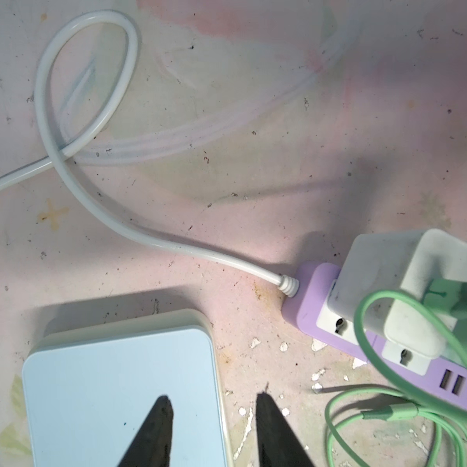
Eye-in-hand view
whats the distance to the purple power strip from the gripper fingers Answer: 110 mm, roughly.
